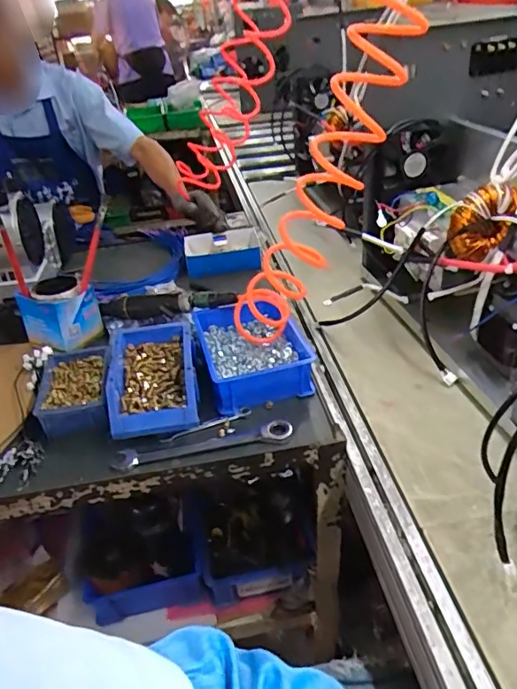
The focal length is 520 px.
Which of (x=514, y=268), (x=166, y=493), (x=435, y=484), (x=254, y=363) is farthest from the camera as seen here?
(x=166, y=493)

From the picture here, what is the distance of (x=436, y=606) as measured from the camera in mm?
512

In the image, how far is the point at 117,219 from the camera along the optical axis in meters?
2.563

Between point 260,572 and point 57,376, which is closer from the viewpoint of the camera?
point 57,376

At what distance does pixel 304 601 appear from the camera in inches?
35.43

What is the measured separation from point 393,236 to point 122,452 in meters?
0.577

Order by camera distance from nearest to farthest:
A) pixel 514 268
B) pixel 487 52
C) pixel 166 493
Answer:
pixel 514 268
pixel 487 52
pixel 166 493

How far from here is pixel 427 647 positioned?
479mm

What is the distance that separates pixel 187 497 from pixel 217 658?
0.826 meters

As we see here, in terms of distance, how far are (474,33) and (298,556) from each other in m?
0.912

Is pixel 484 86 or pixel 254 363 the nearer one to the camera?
pixel 254 363

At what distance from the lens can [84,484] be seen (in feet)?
2.095

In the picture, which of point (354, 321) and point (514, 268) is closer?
point (514, 268)

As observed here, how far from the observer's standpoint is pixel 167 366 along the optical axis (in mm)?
774

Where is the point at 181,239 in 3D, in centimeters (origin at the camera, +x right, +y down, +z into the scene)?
(-17.2, -23.3, 116.3)

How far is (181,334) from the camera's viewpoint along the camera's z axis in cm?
78.8

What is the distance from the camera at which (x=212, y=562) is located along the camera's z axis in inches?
36.75

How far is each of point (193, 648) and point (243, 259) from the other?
0.869 m

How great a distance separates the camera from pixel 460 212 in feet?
2.443

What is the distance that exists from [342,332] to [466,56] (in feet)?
1.619

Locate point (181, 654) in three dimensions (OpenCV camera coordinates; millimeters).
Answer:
(-44, 177, 298)

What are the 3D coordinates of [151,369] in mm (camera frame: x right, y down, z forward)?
(-158, 37, 774)

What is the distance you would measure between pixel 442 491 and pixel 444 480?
0.064 feet
